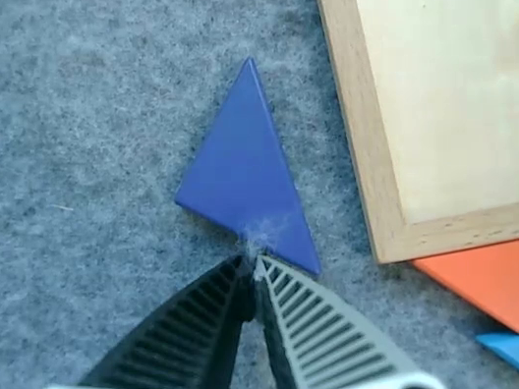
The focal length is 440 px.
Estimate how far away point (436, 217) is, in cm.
12.0
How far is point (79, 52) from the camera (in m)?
0.136
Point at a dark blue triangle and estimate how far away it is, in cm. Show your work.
Location: (243, 184)
Opposite edges: (175, 202), (287, 165)
Span in the image = sqrt((287 - 175)**2 + (202 - 165)**2) = 118 px
True span ~ 3.3 cm
Depth = focal length * true span / span in the image = 440 * 3.3 / 118 = 12.3 cm
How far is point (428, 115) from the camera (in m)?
0.125
